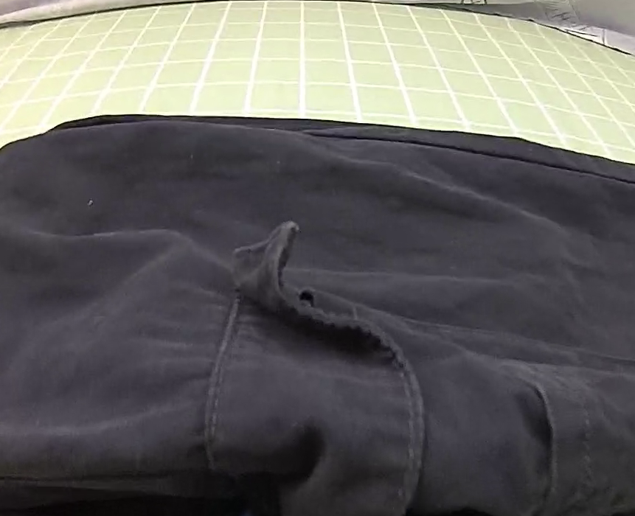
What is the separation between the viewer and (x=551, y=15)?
1.917 feet

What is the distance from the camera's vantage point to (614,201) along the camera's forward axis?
0.274m

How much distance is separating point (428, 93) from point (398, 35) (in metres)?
0.125

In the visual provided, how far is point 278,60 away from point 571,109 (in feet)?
0.828

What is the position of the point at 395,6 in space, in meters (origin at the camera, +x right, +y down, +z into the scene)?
(0.087, -0.294, 0.580)

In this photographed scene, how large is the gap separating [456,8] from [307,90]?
0.306 m

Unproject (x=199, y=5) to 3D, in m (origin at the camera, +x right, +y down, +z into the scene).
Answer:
(-0.130, -0.291, 0.564)

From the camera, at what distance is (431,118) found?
390mm

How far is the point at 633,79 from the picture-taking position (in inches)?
20.40

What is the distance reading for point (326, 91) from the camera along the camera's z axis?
0.410 m

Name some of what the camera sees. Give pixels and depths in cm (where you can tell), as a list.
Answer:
- mat (312, 66): 44.1 cm
- trousers (238, 273)

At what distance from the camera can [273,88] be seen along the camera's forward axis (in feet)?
1.350

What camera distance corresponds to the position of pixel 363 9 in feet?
1.845

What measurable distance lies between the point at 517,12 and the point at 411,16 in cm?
14.5

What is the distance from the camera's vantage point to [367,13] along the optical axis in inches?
21.72
